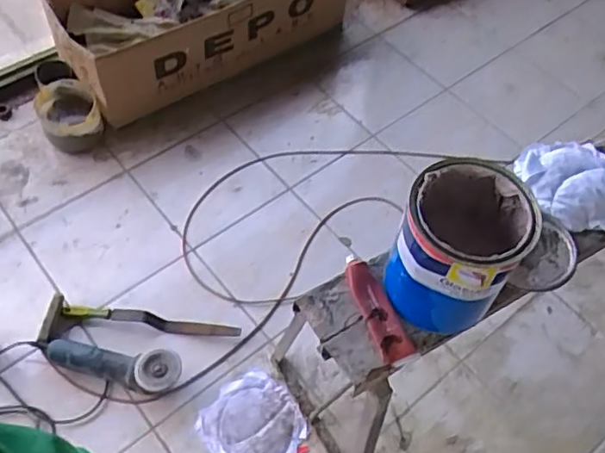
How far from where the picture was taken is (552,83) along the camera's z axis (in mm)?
1923

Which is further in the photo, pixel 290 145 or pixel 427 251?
pixel 290 145

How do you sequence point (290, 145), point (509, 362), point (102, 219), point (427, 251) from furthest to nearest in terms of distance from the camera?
point (290, 145) > point (102, 219) > point (509, 362) > point (427, 251)

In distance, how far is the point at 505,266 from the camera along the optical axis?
29.34 inches

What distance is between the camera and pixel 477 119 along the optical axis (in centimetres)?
185.6

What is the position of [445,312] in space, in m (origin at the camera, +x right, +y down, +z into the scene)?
(0.206, 0.124, 0.882)

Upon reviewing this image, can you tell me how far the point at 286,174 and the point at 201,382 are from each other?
2.031 ft

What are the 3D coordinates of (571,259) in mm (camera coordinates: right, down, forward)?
(431, 53, 976)

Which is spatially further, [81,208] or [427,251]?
[81,208]

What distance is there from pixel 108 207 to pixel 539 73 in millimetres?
1382

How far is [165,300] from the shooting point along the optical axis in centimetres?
146.2

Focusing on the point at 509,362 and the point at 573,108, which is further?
the point at 573,108

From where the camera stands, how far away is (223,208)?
162.1cm

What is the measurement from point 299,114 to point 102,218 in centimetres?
66.1

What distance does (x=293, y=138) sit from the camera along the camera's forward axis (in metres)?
1.778

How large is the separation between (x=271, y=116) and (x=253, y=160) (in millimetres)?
233

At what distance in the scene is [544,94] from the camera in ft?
6.276

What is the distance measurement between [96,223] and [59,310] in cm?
26.6

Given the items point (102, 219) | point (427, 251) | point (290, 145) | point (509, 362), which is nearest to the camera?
point (427, 251)

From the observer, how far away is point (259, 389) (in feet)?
4.342

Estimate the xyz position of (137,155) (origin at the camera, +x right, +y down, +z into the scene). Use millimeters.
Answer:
(-460, -198, 1700)

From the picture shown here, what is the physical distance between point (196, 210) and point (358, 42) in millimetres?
862

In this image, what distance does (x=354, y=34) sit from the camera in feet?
6.724
